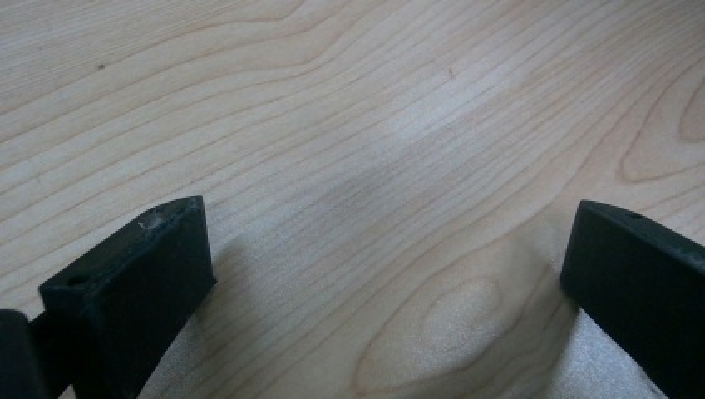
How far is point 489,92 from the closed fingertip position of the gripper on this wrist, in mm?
58

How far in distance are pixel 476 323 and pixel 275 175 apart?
69 mm

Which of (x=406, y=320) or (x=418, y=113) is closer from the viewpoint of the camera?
(x=406, y=320)

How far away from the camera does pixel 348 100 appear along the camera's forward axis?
4.73 inches

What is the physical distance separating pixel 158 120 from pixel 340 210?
6.8cm

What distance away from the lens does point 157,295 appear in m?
0.066

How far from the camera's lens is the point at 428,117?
117 millimetres

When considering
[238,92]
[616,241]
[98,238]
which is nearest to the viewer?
[616,241]

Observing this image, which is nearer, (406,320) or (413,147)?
(406,320)

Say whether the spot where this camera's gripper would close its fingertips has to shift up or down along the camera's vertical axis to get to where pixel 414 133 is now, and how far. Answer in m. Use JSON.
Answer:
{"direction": "up", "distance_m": 0.028}

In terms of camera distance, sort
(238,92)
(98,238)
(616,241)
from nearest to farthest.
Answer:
(616,241), (98,238), (238,92)

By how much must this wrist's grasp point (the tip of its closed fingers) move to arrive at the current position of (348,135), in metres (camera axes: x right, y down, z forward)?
(-0.011, -0.028, 0.001)

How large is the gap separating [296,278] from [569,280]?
69 millimetres

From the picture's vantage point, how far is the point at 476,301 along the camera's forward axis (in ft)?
0.304

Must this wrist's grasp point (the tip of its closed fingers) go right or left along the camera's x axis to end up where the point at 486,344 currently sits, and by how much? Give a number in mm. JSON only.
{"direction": "right", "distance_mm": 23}

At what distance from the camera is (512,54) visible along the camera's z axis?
129 mm

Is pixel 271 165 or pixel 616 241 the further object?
pixel 271 165

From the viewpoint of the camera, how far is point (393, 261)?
0.097 m

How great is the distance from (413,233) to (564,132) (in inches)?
2.40

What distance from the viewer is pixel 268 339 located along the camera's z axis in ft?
0.292

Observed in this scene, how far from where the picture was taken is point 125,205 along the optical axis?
10.4cm

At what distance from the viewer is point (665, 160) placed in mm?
110

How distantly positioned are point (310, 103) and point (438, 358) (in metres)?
0.085

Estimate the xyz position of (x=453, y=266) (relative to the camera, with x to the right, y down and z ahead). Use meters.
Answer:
(0.027, 0.018, 0.097)

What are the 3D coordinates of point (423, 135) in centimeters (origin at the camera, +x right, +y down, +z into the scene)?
(2.2, -2.0, 11.4)

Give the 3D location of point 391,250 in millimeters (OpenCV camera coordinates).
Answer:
(11, 14, 99)
